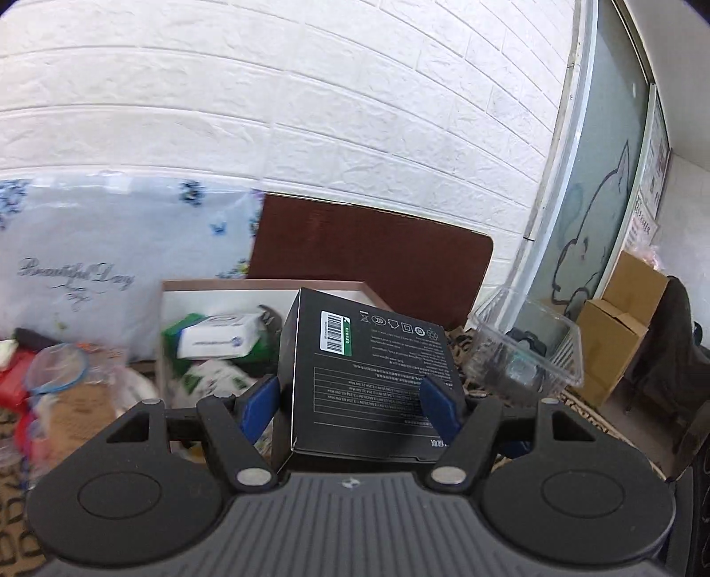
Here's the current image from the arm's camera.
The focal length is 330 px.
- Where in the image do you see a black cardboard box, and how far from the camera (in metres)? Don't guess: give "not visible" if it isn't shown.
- x=364, y=373, 0.144 m
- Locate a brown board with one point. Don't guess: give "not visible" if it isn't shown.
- x=377, y=249
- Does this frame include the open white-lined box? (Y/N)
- Y
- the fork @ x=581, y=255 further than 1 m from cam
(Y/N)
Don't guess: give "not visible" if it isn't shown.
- not visible
